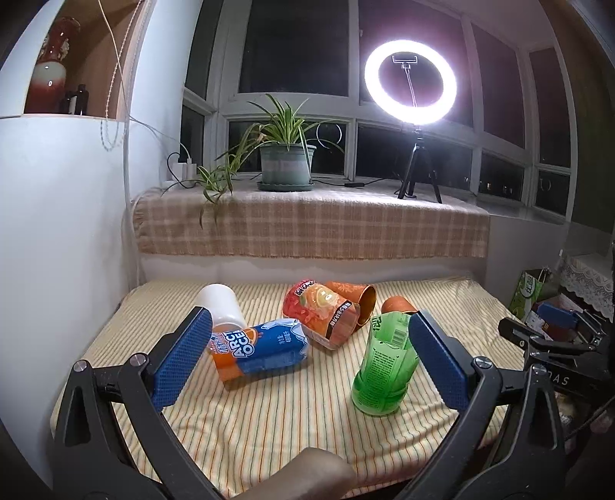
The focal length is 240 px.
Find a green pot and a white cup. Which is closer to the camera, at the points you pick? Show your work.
Green pot: at (285, 165), depth ≈ 54.7 cm
White cup: at (216, 297), depth ≈ 33.5 cm
Comparison: 33.5 < 54.7
Closer to the camera: white cup
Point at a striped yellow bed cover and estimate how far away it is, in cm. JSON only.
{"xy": [240, 429], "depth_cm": 19.3}
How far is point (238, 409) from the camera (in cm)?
22.1
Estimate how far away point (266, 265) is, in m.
0.522
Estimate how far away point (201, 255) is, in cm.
50.4
